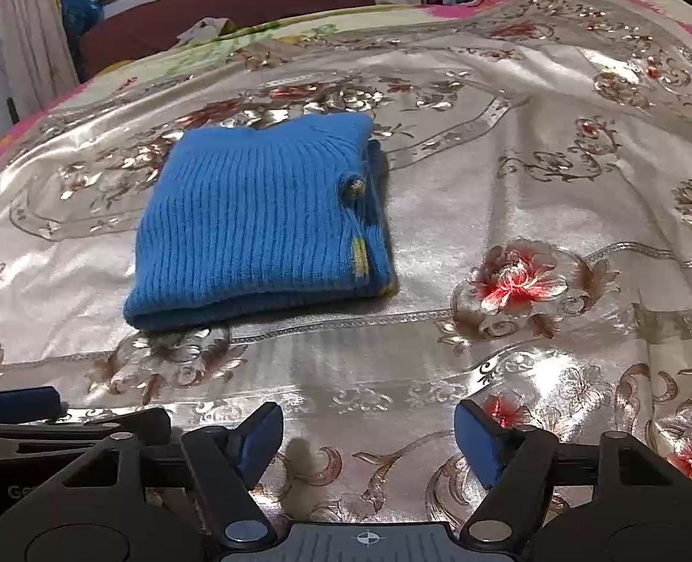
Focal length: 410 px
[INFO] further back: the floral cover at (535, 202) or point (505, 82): Point (505, 82)
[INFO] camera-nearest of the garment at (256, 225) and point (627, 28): The garment at (256, 225)
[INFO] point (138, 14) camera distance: 1.700 metres
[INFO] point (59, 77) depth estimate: 1.715 metres
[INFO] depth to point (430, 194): 0.305 metres
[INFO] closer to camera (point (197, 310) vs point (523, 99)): Point (197, 310)
